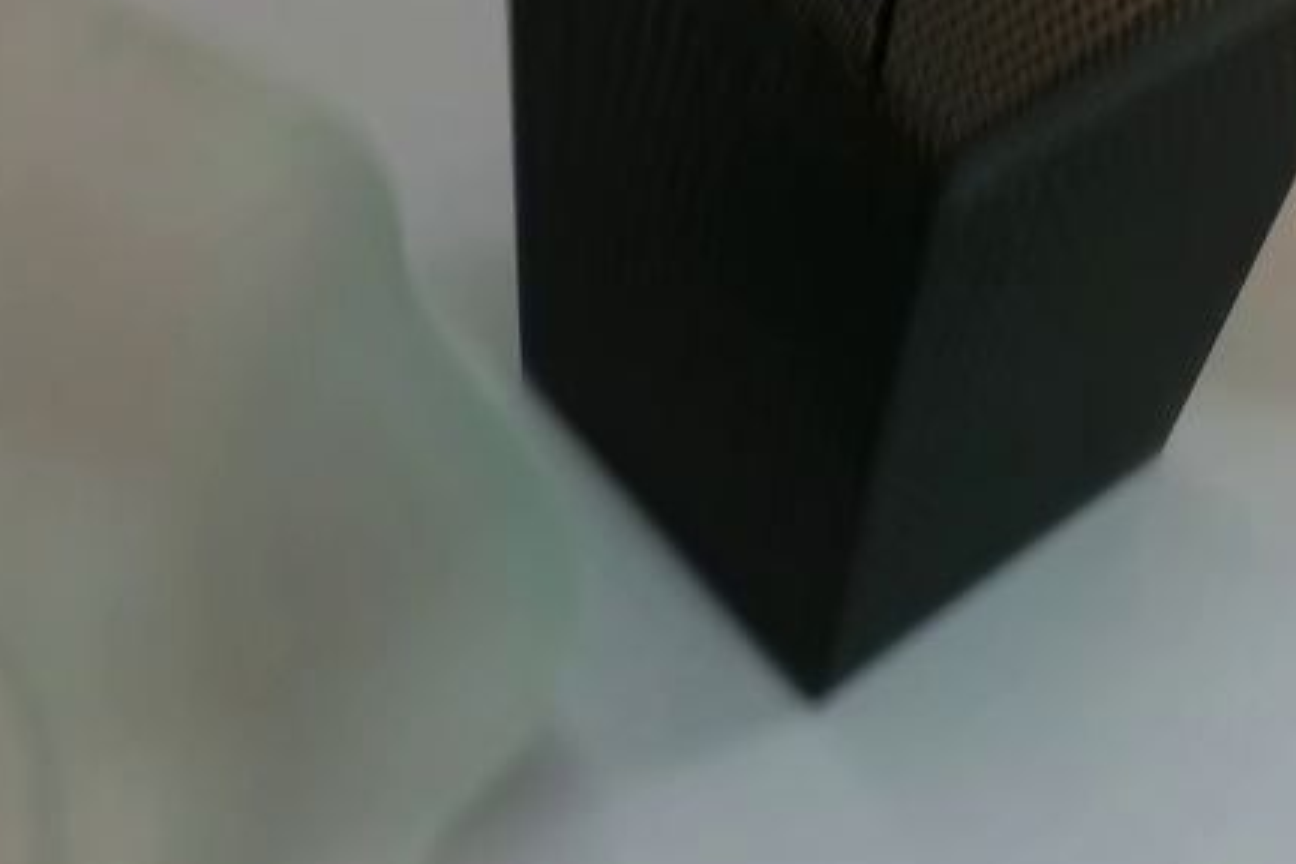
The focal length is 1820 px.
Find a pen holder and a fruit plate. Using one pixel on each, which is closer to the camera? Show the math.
Pen holder: at (928, 223), depth ≈ 17.6 cm
Fruit plate: at (145, 460), depth ≈ 26.1 cm
Depths: 17.6 < 26.1
Closer to the camera: pen holder
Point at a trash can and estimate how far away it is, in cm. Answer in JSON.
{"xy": [793, 280], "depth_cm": 20.2}
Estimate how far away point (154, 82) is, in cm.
24.6
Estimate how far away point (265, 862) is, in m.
0.222
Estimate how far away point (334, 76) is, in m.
0.319
